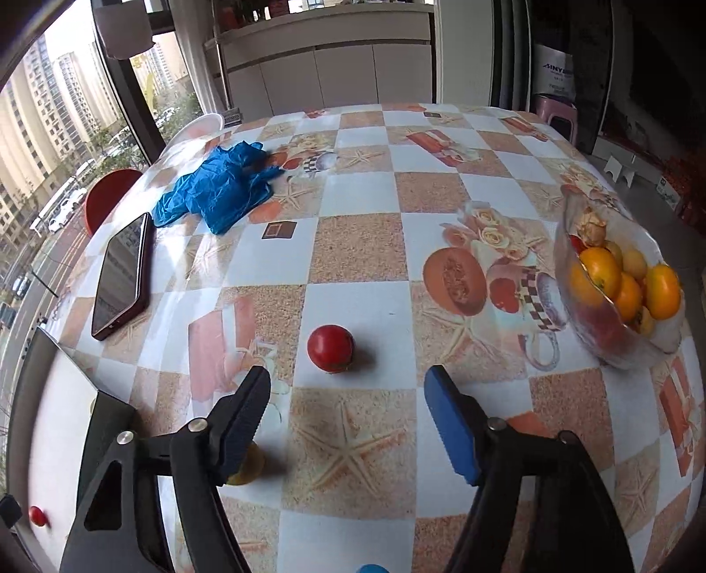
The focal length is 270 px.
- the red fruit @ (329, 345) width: 23 millimeters
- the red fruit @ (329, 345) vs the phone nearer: The red fruit
